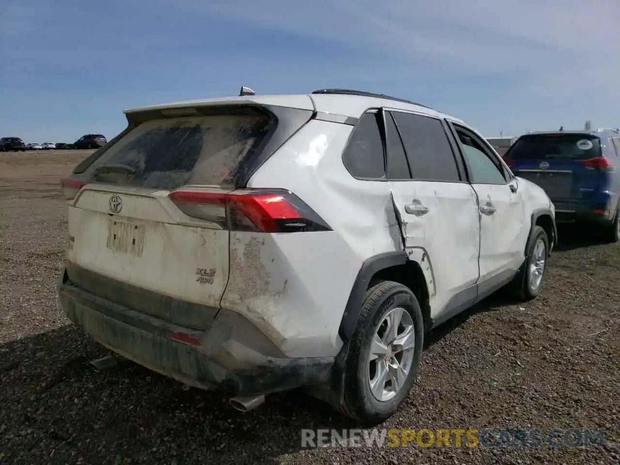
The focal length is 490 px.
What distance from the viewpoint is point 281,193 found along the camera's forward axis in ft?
7.14

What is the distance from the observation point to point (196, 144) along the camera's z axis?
2.51 metres

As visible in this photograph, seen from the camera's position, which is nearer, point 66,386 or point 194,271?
point 194,271

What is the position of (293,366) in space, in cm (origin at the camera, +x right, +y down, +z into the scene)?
(-7, 61, 222)

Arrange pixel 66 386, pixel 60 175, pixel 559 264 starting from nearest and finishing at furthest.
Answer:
pixel 66 386 → pixel 559 264 → pixel 60 175

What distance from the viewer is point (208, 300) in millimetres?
2193

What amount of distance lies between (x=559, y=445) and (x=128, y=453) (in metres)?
2.29

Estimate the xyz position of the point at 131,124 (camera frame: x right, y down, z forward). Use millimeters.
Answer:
(-1129, -680, 3064)

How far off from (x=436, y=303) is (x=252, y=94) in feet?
5.85

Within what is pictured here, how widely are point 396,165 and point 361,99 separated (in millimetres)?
456

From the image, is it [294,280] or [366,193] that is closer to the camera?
[294,280]

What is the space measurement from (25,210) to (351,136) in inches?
452

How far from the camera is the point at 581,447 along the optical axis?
2609 mm

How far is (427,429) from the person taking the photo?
2.77 metres

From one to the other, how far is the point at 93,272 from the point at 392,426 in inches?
75.6

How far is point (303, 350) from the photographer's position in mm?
2240

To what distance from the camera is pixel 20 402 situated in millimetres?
2961

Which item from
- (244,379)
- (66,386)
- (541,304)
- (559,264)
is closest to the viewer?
(244,379)

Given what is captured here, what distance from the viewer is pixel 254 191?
6.97 feet

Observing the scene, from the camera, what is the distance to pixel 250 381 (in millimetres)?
2145

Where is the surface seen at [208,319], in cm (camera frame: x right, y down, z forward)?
(-46, 39, 220)

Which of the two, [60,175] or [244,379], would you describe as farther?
[60,175]

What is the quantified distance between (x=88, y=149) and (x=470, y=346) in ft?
168
